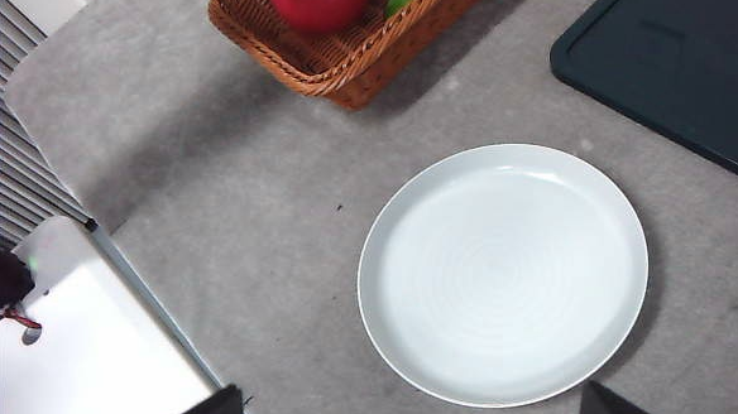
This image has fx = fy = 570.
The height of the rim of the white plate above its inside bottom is 0.013 m.
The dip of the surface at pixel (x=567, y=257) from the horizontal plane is 1 deg.
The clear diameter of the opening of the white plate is 0.175 m.
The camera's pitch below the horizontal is 52 deg.
